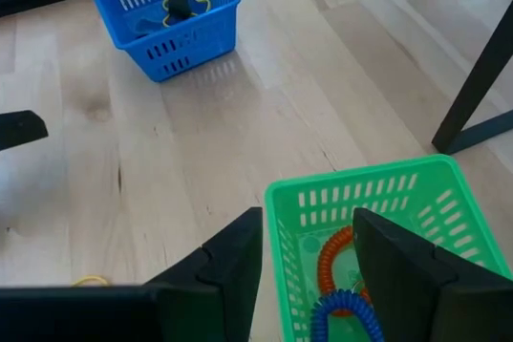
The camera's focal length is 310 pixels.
Which way must you shift to be aligned with the blue coil at (342, 301): left or right?
Answer:
Relative to the end effector, the blue coil at (342, 301) falls on the right.
Which way must you shift to be aligned with the orange coil at (336, 251): left or right?
Answer:
Relative to the end effector, the orange coil at (336, 251) falls on the right.
Quick check: fingertips to the orange coil at (336, 251), along the approach axis, how far?
Answer:
The axial distance from the jaws to the orange coil at (336, 251) is 7.8 cm.
Is the blue coil at (342, 301) beyond where the jaws end up after a 3 cm advance along their pointing direction? Write 1 for yes and 0 for no.
Answer:
1
